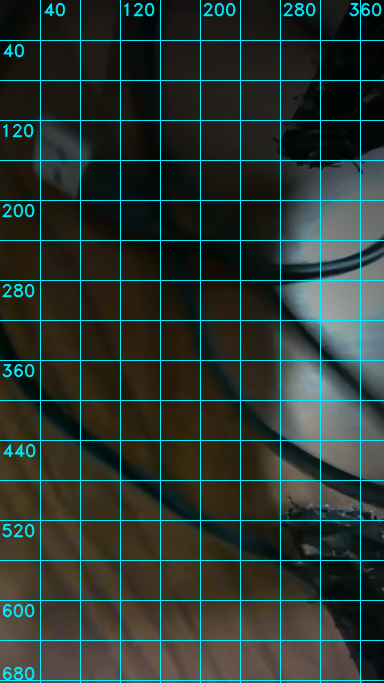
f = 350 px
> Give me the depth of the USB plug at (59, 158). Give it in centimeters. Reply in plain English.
The USB plug at (59, 158) sits about 9.1 centimetres away.
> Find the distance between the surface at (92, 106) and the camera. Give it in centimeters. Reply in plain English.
Estimated at 9.4 centimetres.
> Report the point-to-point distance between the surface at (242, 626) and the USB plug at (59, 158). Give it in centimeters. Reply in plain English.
roughly 14.2 centimetres
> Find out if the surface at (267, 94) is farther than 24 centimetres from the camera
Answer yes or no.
No.
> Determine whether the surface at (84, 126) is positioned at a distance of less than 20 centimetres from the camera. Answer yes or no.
Yes.
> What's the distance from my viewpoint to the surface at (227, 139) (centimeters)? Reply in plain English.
10.2 centimetres from the camera.
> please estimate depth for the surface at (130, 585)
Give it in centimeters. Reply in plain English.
Depth: 9.4 centimetres.
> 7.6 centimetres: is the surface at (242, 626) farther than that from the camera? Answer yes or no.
Yes.
